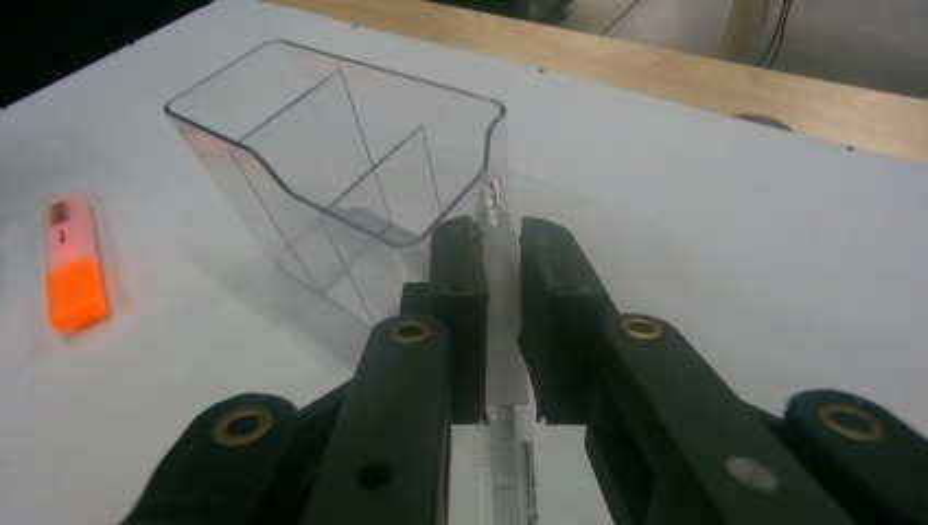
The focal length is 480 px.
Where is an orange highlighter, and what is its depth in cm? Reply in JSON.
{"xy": [79, 309], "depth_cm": 24.4}
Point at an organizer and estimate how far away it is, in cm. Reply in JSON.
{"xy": [346, 147], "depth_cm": 22.6}
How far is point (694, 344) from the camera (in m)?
0.209
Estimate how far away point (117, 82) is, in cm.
43.3
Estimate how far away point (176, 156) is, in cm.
34.6
